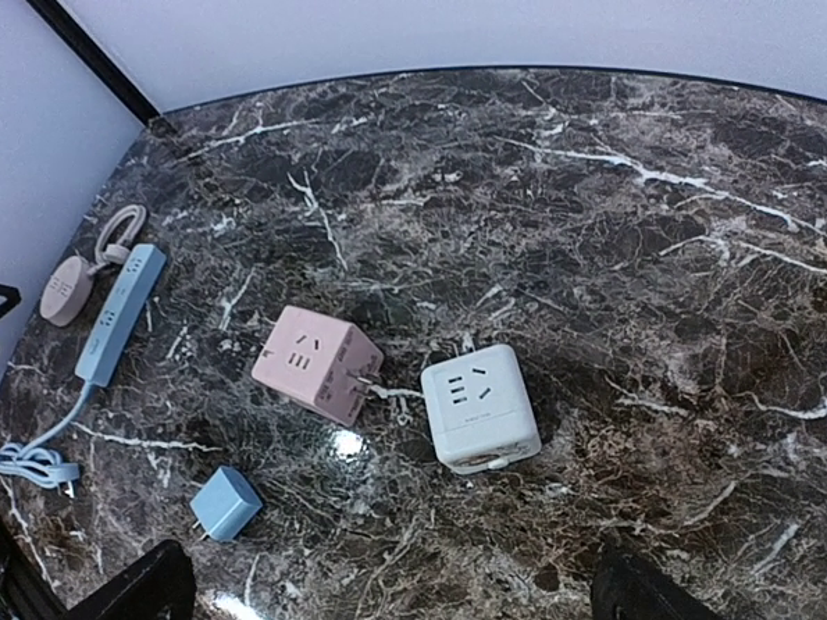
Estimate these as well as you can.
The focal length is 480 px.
Q1. In the frame, which way do you look from the pink cube at (314, 355) to find the light-blue charger block at (225, 503): down or up?
A1. down

Q2. Horizontally in the frame, is the light-blue charger block at (225, 503) to the right or left of the hand?
A2. left

Q3. If I nudge the gripper to the left, will it move toward the pink cube at (314, 355)? (Y/N)
A3. Y

